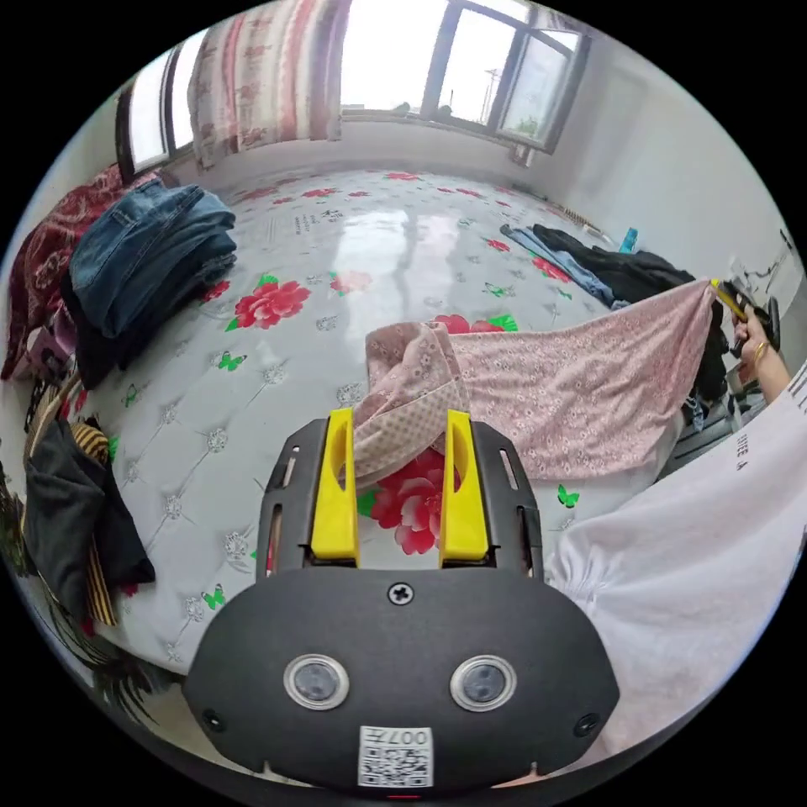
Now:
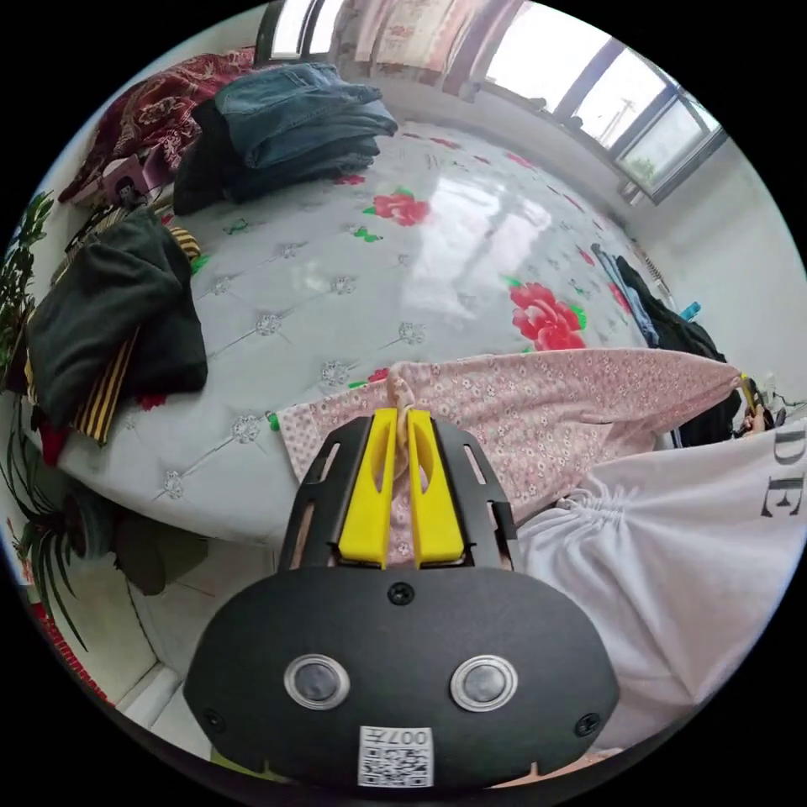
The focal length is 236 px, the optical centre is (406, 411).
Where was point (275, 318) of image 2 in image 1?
[175, 498]
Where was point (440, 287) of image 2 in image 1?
[315, 390]
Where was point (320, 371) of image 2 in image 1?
[224, 547]
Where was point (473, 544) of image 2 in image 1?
on the gripper
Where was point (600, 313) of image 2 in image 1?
[533, 303]
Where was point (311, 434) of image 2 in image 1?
hidden
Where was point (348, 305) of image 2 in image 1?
[227, 462]
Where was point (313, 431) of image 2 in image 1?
hidden
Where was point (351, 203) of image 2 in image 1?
[216, 324]
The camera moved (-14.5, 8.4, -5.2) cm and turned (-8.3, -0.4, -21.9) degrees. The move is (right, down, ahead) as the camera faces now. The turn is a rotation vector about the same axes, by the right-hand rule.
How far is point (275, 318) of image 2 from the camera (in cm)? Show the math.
Match in image 1: (175, 498)
Lens distortion: too large to triangulate
Depth by eye ~ 26.5 cm
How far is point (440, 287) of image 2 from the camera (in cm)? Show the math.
Match in image 1: (315, 390)
Lens distortion: too large to triangulate
Depth by eye ~ 34.0 cm
